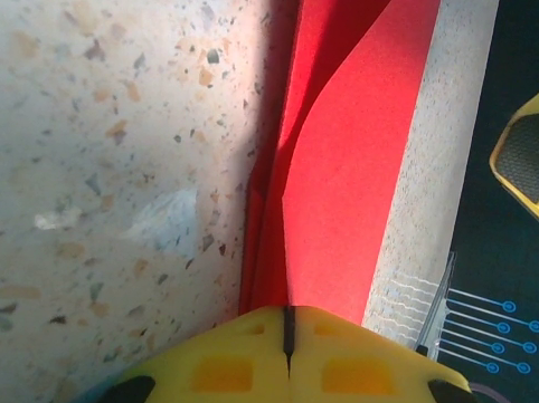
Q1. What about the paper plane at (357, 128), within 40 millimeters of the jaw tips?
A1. No.

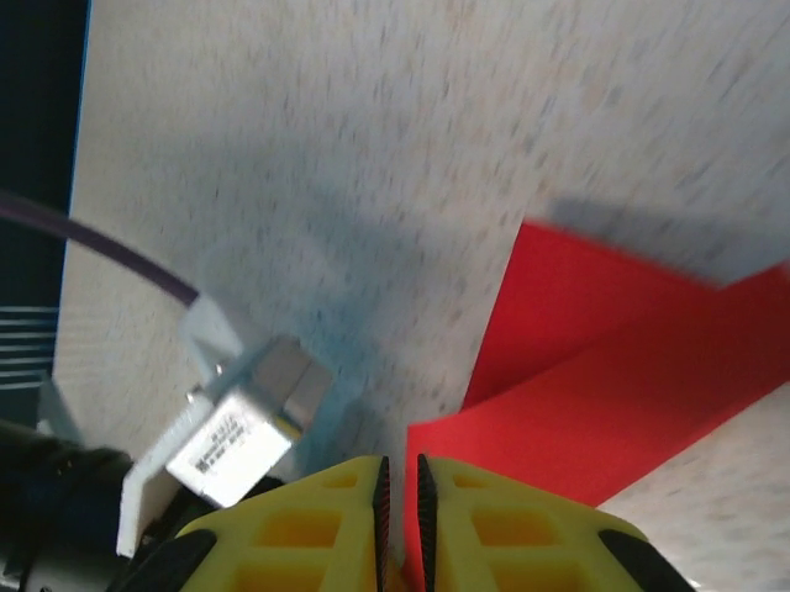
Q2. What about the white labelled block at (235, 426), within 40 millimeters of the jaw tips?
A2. No.

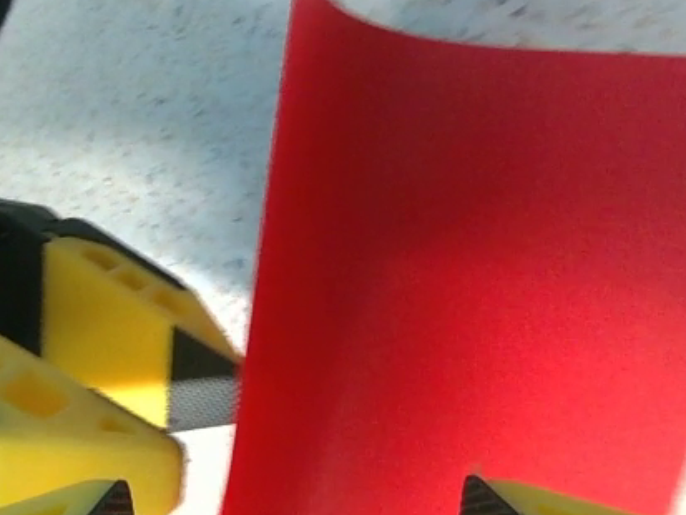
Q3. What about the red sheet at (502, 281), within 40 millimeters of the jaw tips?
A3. No.

